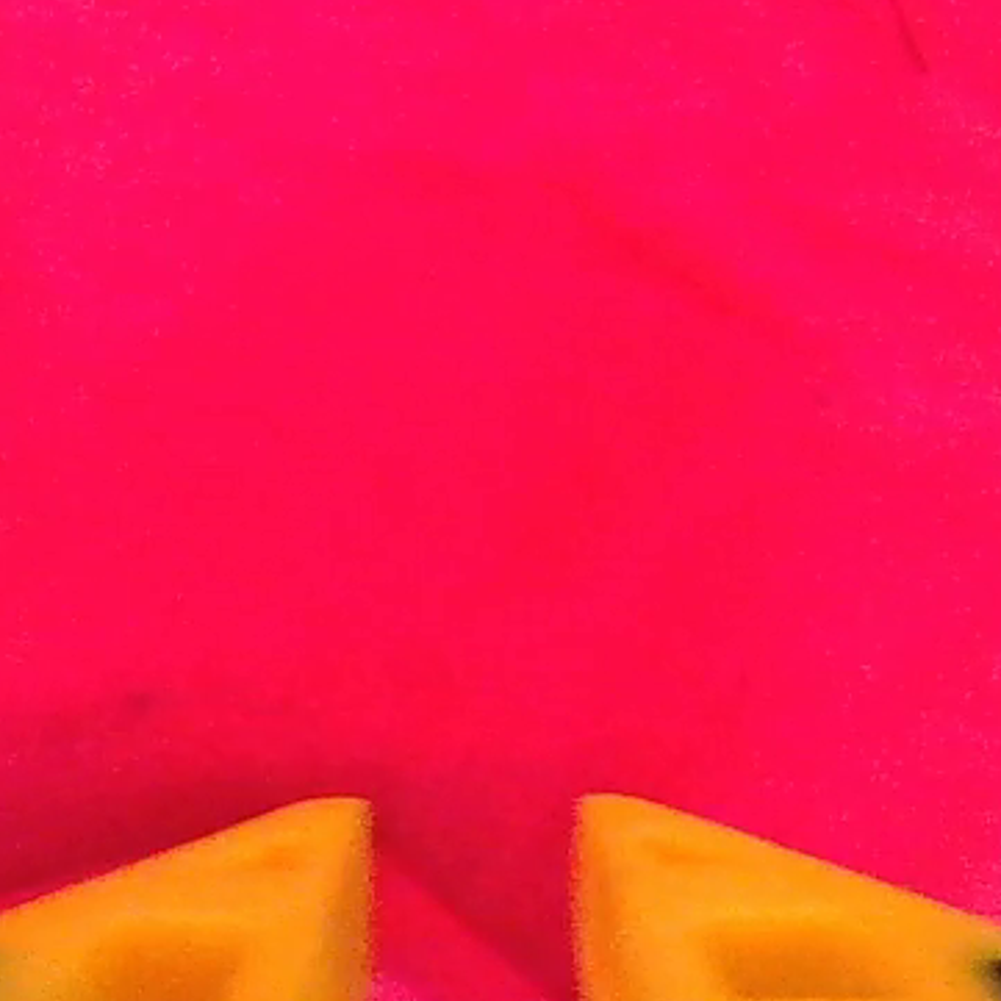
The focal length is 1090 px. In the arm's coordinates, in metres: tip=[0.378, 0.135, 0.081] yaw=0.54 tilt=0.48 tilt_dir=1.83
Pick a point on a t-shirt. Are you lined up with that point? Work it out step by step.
T-shirt: pixel (350, 284)
Spot straight below the gripper: (413, 690)
Error right in the picture ≈ -0.009 m
Error up in the picture ≈ 0.057 m
Picture right, in the arm's axes = (cos(yaw), sin(yaw)) = (cos(0.54), sin(0.54)) = (0.858, 0.514)
Picture up, in the arm's axes = (-sin(yaw), cos(yaw)) = (-0.514, 0.858)
Move = error right * picture right + error up * picture up = -0.009 * (0.858, 0.514) + 0.057 * (-0.514, 0.858) = (-0.037, 0.044) m
Target = tip + move = (0.378, 0.135) + (-0.037, 0.044) = (0.341, 0.179) m
Distance to move = sqrt((-0.037)^2 + 0.044^2) = 0.057 m
Lined up (within 0.02 m)? 0.057 >= 0.02, so no
